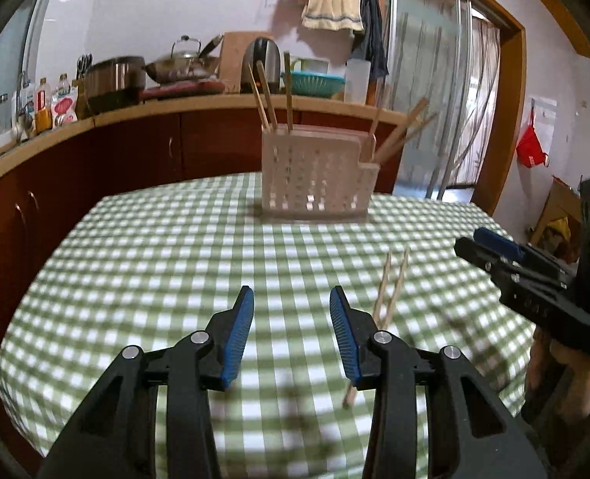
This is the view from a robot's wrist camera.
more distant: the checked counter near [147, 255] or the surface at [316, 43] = surface at [316, 43]
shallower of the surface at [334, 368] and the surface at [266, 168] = surface at [334, 368]
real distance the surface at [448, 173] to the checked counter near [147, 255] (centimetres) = 189.1
